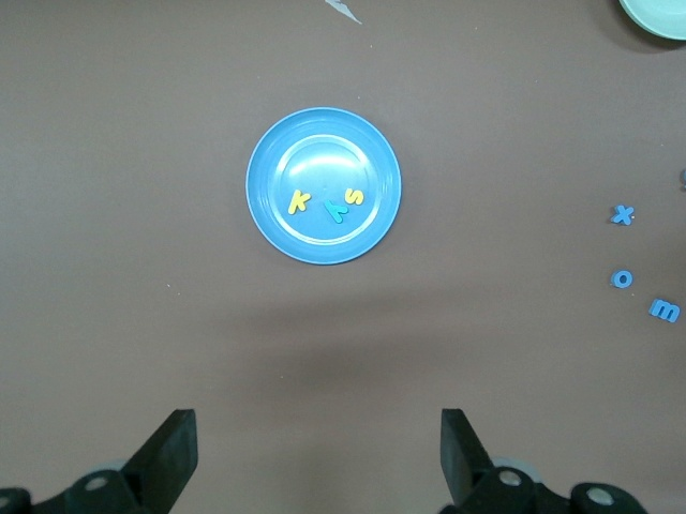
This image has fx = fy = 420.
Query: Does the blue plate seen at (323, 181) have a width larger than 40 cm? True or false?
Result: false
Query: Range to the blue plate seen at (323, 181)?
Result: about 54.6 cm
